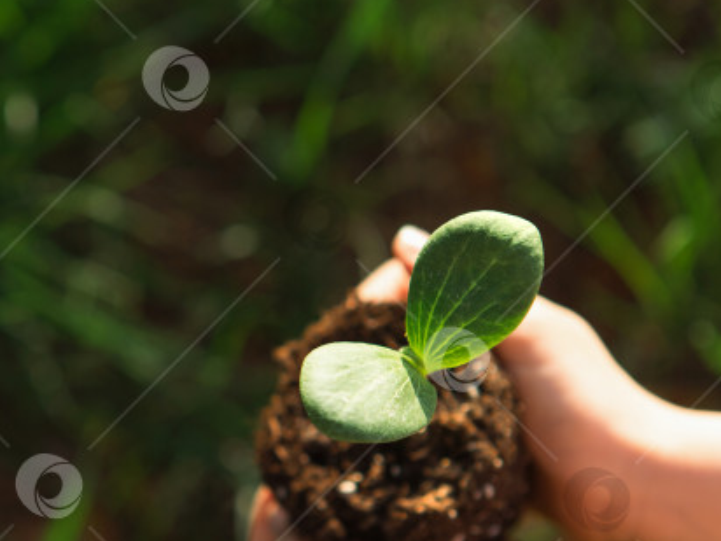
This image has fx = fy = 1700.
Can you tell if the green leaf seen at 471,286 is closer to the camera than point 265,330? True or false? true
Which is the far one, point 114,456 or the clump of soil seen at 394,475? Point 114,456 is the more distant one.
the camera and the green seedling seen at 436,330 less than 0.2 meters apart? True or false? false
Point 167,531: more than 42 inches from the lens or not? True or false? false
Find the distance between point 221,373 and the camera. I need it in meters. The depth is 0.649 meters.
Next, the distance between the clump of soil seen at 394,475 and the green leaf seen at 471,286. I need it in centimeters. Straight line: 8.4 centimeters.
